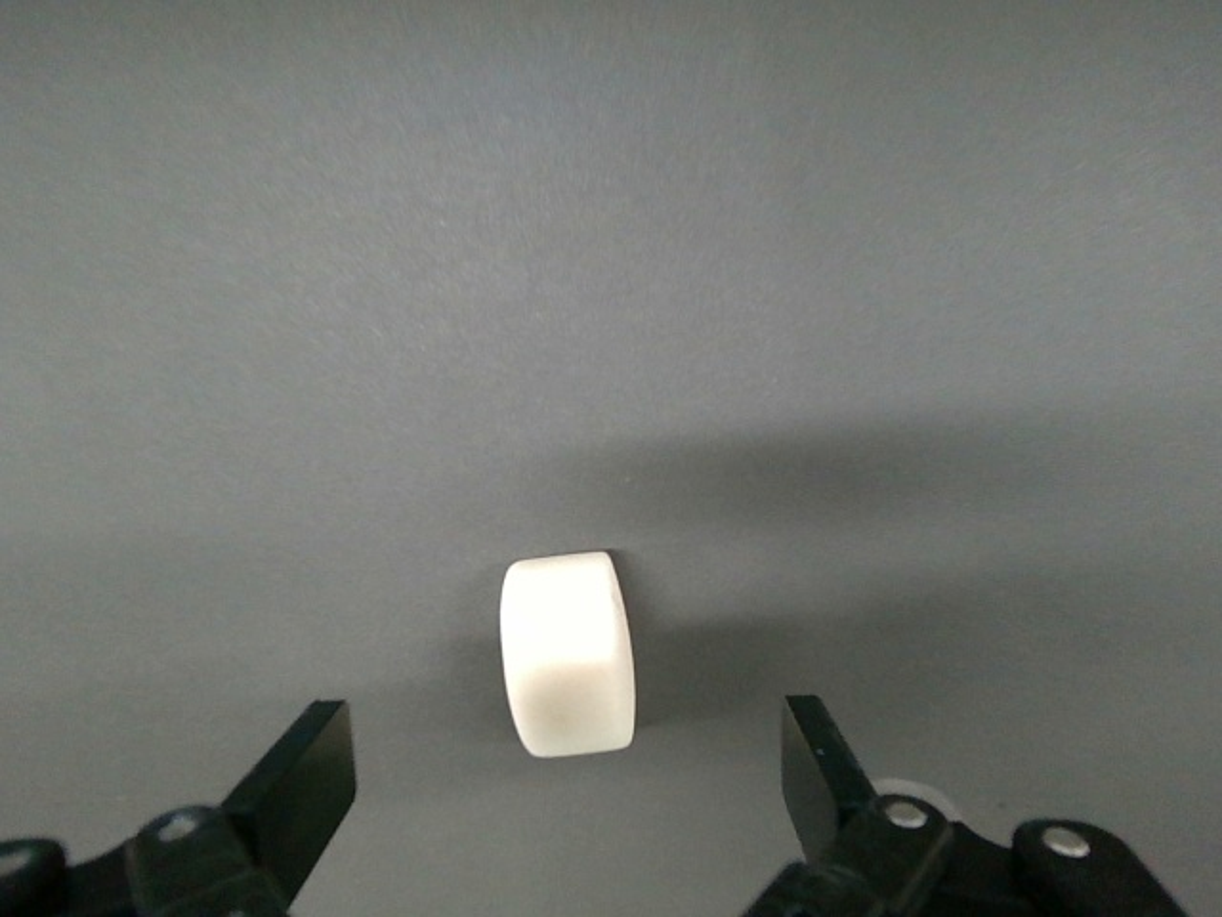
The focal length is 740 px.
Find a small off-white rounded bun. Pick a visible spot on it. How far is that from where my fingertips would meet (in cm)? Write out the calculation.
Where the fingertips would meet: pixel (570, 746), depth ≈ 16.4 cm
Small off-white rounded bun: pixel (569, 652), depth ≈ 20.9 cm
Ahead = object depth − fingertip depth = 20.9 − 16.4 = 4.5 cm
Right of the fingertips ≈ -0.3 cm
Down from the fingertips ≈ -1.0 cm
Total distance = √(ahead² + right² + down²) = √(4.5² + (-0.3)² + (-1.0)²) = 4.6 cm
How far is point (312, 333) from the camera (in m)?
0.234
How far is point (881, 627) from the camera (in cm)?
24.4
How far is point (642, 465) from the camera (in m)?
0.238
